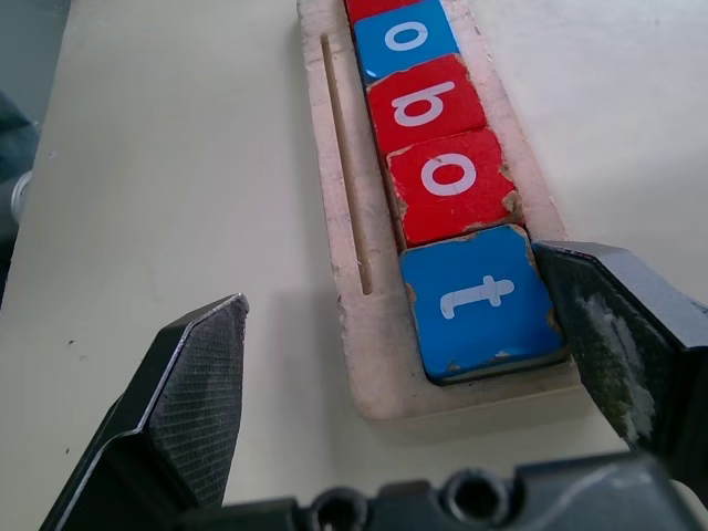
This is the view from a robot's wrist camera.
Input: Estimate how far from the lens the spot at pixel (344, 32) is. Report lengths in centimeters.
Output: 15.6 cm
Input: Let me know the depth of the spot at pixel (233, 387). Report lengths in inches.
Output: 3.5 in
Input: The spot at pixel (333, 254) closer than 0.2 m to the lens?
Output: yes
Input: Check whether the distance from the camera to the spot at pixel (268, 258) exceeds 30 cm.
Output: no
